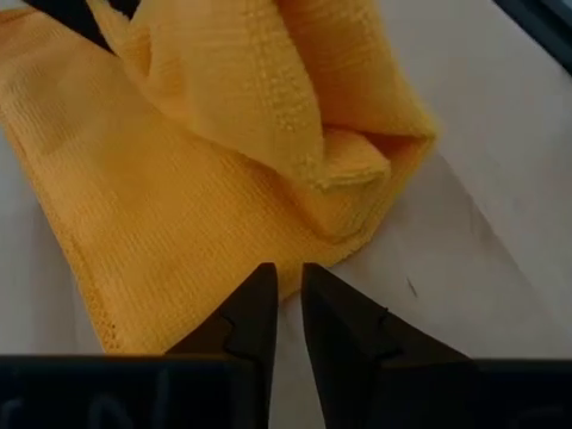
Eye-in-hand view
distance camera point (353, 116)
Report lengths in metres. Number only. 0.102
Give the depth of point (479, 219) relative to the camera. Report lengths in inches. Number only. 4.9
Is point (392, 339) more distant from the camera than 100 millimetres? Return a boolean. False
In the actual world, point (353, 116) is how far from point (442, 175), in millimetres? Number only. 47
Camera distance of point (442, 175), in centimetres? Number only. 13.2
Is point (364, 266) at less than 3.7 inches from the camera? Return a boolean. False
